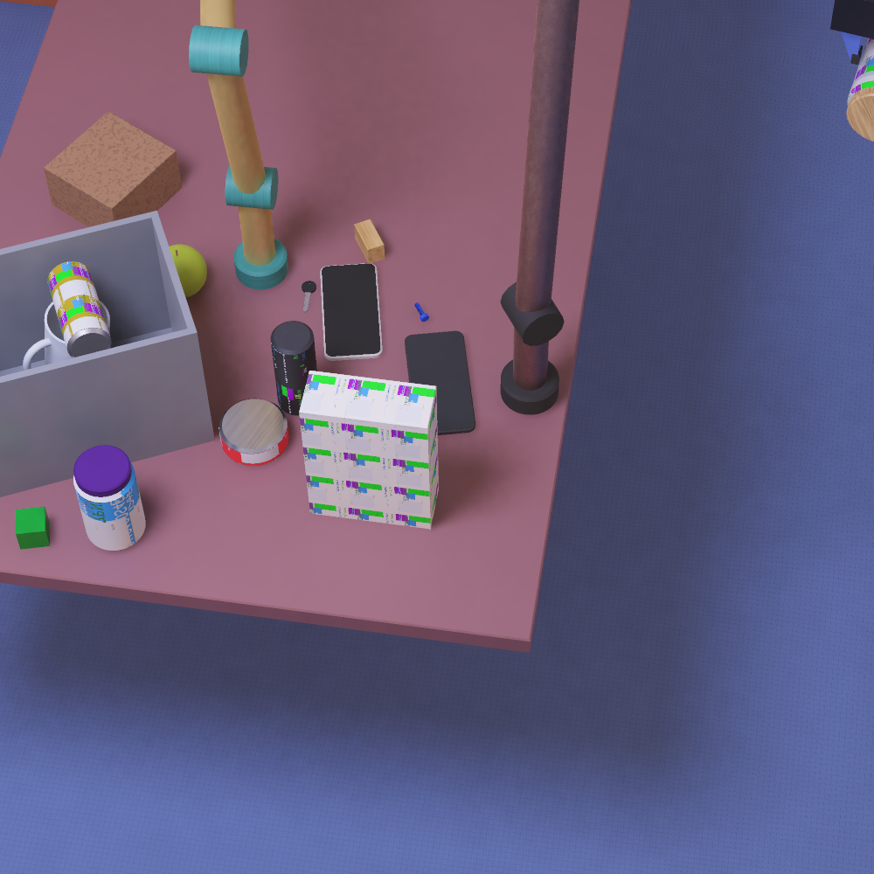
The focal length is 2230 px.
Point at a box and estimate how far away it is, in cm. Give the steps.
Location: (113, 173)
Endpoints: (70, 215), (157, 139)
Size in the image = sqrt((157 - 70)^2 + (215 - 139)^2) = 116 px
Actual size: about 15.6 cm
Depth = focal length * actual size / size in the image = 2230 * 15.6 / 116 = 299.9 cm
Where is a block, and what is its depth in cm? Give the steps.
Location: (369, 241)
Endpoints: (360, 222), (378, 260)
Size in the image = sqrt((378 - 360)^2 + (260 - 222)^2) = 42 px
Actual size: about 5.7 cm
Depth = focal length * actual size / size in the image = 2230 * 5.7 / 42 = 302.6 cm
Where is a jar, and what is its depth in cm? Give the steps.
Location: (108, 497)
Endpoints: (80, 505), (138, 490)
Size in the image = sqrt((138 - 80)^2 + (505 - 490)^2) = 60 px
Actual size: about 7.1 cm
Depth = focal length * actual size / size in the image = 2230 * 7.1 / 60 = 263.9 cm
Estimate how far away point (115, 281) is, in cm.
280.2
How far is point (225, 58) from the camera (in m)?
2.513
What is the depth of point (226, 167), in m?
3.071
